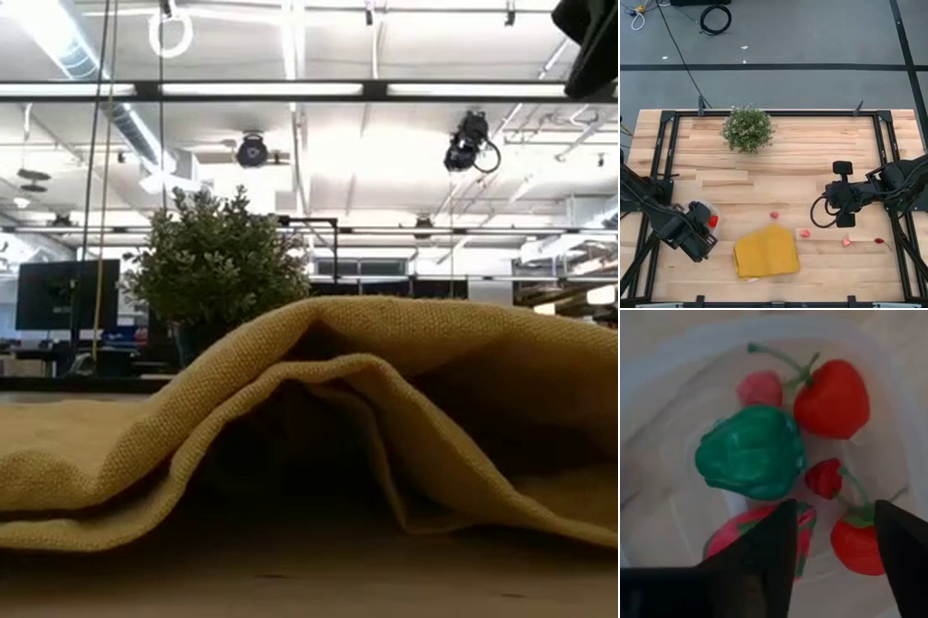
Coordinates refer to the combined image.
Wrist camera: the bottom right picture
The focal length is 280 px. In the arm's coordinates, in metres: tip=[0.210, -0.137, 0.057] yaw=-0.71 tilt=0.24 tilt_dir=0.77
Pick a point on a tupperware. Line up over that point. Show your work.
Tupperware: at (918, 472)
Where the gripper would land: (827, 491)
Offset right in the image: about 0.058 m
Offset up in the image: about 0.008 m
Image right, in the arm's axes = (cos(yaw), sin(yaw)) = (cos(-0.71), sin(-0.71)) = (0.758, -0.652)
Image up, in the arm's axes = (-sin(yaw), cos(yaw)) = (0.652, 0.758)
Move = offset right * image right + offset up * image up = 0.058 * (0.758, -0.652) + 0.008 * (0.652, 0.758) = (0.049, -0.032) m
New position = tip + move = (0.210, -0.137) + (0.049, -0.032) = (0.259, -0.169) m
Distance to move = sqrt(0.049^2 + (-0.032)^2) = 0.059 m
Lined up before moving (within 0.02 m)? 0.059 >= 0.02, so no
